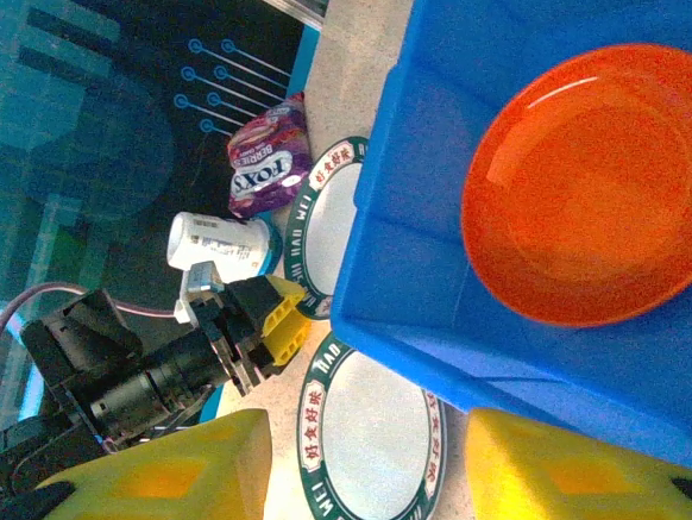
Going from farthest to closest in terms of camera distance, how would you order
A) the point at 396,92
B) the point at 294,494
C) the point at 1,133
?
1. the point at 1,133
2. the point at 294,494
3. the point at 396,92

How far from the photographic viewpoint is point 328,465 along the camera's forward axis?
396mm

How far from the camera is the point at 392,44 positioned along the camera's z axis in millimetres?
461

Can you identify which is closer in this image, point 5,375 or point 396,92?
point 396,92

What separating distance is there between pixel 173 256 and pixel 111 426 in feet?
0.698

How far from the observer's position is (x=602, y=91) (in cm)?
24.7

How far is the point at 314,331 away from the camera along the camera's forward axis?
0.471m

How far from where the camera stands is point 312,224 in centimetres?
51.0

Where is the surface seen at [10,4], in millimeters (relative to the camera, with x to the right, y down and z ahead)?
(-358, -273, 504)

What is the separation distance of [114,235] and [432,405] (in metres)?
0.468

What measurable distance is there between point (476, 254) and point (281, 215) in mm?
339

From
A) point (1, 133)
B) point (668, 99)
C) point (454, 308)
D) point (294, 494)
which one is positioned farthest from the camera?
point (1, 133)

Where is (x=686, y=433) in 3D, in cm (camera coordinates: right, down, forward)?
(14.8, 7.5, 19.5)

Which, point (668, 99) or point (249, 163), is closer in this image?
point (668, 99)

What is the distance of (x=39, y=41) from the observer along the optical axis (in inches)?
20.51

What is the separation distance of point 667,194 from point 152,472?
243 mm

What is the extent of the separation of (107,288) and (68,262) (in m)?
0.055

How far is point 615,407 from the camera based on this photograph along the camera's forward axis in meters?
0.213

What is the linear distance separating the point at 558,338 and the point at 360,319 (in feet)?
0.367

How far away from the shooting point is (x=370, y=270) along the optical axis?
27.7 cm

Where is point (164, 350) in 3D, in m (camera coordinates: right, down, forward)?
(-0.152, 0.076, 0.395)

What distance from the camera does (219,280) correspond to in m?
0.451

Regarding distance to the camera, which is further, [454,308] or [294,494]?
[294,494]
